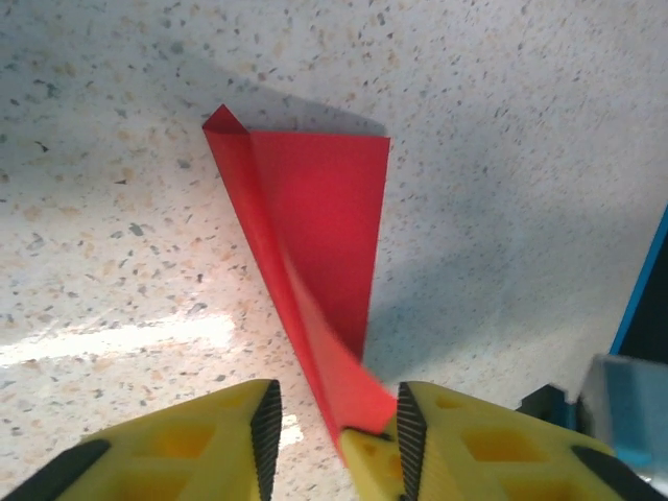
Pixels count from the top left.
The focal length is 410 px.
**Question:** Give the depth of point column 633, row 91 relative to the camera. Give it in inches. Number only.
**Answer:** 13

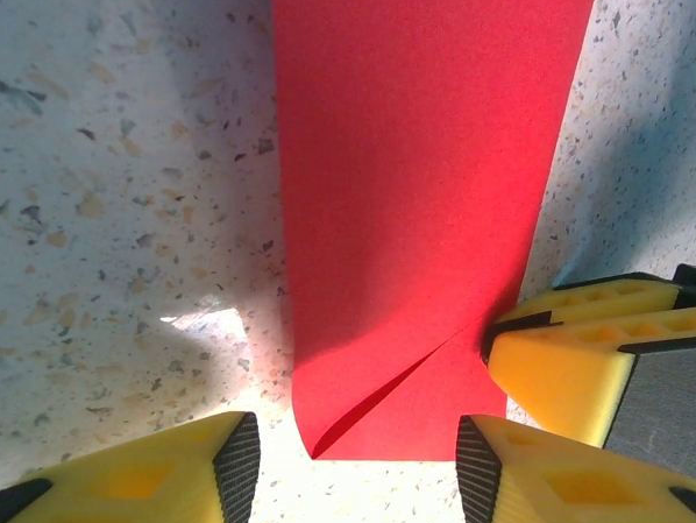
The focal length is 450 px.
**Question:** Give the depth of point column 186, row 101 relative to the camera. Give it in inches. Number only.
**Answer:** 3

